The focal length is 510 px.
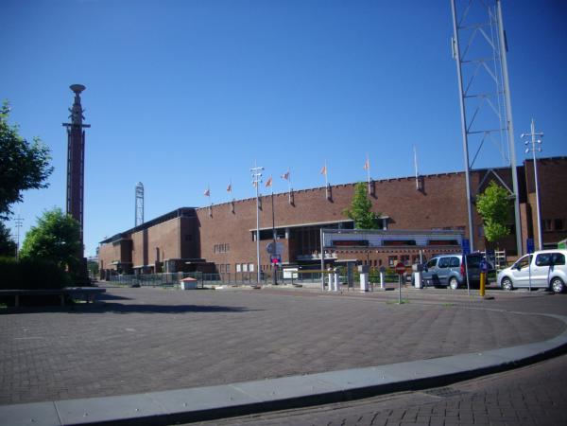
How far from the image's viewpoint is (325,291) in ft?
111

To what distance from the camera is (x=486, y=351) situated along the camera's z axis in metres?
9.55

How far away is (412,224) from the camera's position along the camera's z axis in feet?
206

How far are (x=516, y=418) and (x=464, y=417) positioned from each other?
563 millimetres

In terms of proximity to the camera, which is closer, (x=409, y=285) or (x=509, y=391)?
(x=509, y=391)

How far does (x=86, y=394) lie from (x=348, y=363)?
166 inches

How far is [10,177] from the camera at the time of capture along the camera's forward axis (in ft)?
69.3

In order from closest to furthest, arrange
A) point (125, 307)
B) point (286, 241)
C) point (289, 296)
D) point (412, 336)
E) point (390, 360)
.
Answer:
1. point (390, 360)
2. point (412, 336)
3. point (125, 307)
4. point (289, 296)
5. point (286, 241)

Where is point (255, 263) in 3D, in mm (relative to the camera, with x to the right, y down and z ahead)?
(-4288, 7777, 78062)

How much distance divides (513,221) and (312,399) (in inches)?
2112

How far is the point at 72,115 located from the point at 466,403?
7741cm

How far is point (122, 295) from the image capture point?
32969mm

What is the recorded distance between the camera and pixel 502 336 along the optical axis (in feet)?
37.5

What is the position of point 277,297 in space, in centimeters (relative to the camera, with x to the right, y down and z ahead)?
(-34, 465, 2788)

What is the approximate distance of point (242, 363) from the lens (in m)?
8.80

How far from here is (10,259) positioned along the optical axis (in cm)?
2214

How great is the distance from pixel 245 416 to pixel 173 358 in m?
3.23

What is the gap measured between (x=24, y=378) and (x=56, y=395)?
127cm

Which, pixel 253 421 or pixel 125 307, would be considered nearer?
pixel 253 421

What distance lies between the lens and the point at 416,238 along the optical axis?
132 feet

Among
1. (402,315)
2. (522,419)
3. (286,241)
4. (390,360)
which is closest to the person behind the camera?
(522,419)

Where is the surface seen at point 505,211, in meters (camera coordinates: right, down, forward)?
(22.35, -0.14, 51.19)

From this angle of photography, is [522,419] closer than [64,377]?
Yes
